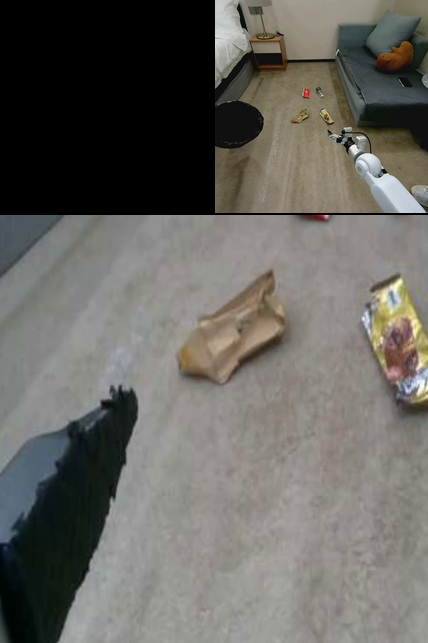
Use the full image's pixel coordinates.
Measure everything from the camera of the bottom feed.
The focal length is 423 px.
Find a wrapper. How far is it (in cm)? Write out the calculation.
Pixel: (405, 343)
Opposite edges: (376, 358), (426, 333)
Span in pixels = sqrt((426 - 376)^2 + (358 - 333)^2) = 56 px
Actual span: about 7.6 cm
Distance = focal length * actual span / span in pixels = 423 * 7.6 / 56 = 57.4 cm
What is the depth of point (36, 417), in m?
0.690
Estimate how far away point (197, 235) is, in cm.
95.9
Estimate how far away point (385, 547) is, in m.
0.438
